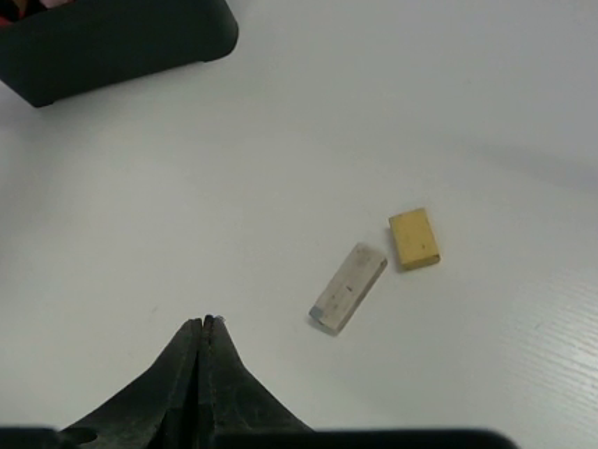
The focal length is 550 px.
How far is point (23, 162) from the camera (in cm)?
53.2
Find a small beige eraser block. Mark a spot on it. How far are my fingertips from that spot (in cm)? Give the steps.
Where the fingertips would meet: at (203, 331), depth ≈ 14.9 cm
Small beige eraser block: at (364, 264), depth ≈ 33.1 cm
Ahead = object depth - fingertip depth = 33.1 - 14.9 = 18.2 cm
Right of the fingertips ≈ 9.0 cm
Down from the fingertips ≈ -1.7 cm
Distance = √(ahead² + right² + down²) = √(18.2² + 9.0² + (-1.7)²) = 20.4 cm
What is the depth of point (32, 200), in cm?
50.4
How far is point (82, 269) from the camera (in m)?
0.443
